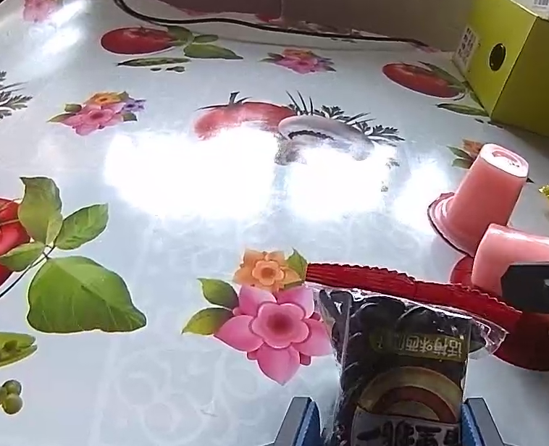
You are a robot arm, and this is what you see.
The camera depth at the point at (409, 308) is 4.6 inches.
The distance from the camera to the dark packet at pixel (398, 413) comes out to 4.1 inches.
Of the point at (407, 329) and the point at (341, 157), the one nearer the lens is the point at (407, 329).
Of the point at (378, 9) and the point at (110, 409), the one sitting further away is the point at (378, 9).
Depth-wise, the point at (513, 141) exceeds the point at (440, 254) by 4.3 inches.
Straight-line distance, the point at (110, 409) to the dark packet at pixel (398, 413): 3.4 inches.
